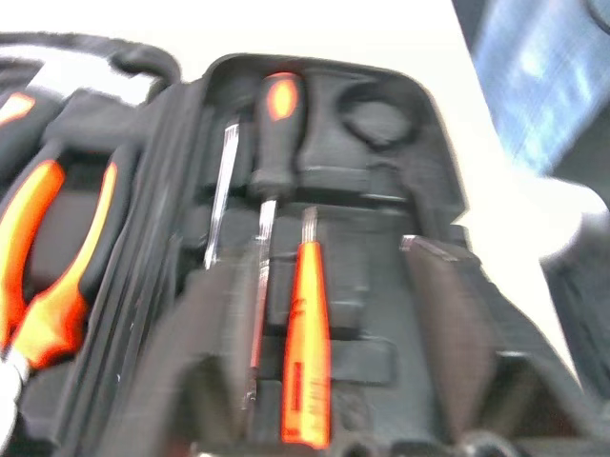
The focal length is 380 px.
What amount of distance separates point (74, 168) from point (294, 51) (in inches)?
6.29

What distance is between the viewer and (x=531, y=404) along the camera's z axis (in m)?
0.062

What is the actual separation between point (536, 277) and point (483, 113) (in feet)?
0.384

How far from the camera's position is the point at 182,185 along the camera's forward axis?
0.175 metres

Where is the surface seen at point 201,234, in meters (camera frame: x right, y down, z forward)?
(-0.046, 0.002, 0.167)

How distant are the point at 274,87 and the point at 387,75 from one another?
0.069 metres

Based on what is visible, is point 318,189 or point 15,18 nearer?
point 318,189

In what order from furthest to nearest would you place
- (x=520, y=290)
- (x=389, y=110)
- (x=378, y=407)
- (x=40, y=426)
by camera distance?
(x=389, y=110) > (x=520, y=290) > (x=378, y=407) > (x=40, y=426)

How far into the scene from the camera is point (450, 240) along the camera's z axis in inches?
6.70

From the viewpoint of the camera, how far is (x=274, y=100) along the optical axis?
21.0 cm

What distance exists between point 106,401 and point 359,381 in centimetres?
9.4

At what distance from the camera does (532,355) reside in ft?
0.201

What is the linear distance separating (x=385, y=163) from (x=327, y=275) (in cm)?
7.8

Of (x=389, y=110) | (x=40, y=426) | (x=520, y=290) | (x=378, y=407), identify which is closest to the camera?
(x=40, y=426)

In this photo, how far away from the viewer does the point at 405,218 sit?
0.647 ft

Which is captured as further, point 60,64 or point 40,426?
point 60,64

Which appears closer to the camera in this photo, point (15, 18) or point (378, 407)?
point (378, 407)

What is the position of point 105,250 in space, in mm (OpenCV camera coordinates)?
(-81, 8, 153)

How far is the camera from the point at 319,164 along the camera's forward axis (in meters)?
0.193

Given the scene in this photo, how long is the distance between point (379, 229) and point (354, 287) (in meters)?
0.046

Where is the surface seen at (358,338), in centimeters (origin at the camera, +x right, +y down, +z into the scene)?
(2.4, 4.7, 16.4)

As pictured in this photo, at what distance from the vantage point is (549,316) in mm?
177

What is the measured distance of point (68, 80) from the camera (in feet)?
0.676
